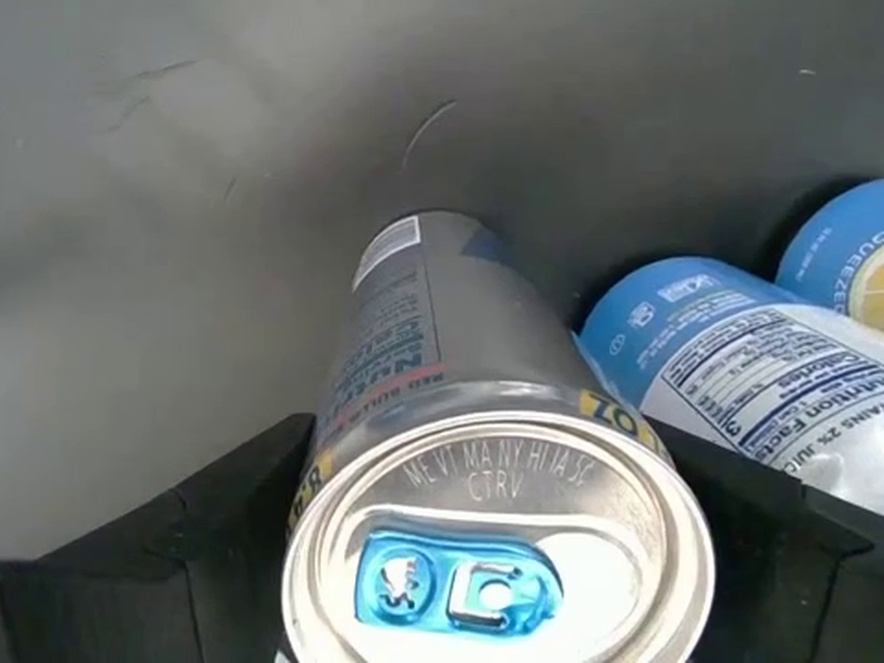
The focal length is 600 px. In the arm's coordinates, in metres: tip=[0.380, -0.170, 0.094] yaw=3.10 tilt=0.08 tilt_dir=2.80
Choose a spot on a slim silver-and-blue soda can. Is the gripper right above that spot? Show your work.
Slim silver-and-blue soda can: at (422, 350)
Where the gripper would land: (463, 442)
Offset right in the image ≈ -0.010 m
Offset up in the image ≈ 0.027 m
Image right, in the arm's axes = (cos(yaw), sin(yaw)) = (cos(3.10), sin(3.10)) = (-0.999, 0.042)
Image up, in the arm's axes = (-sin(yaw), cos(yaw)) = (-0.042, -0.999)
Move = offset right · image right + offset up · image up = -0.010 · (-0.999, 0.042) + 0.027 · (-0.042, -0.999) = (0.009, -0.027) m
Target = tip + move = (0.380, -0.170) + (0.009, -0.027) = (0.389, -0.197) m
Distance to move = √(0.009² + (-0.027)²) = 0.028 m
Lined up (within 0.02 m)? 0.028 ≥ 0.02, so no
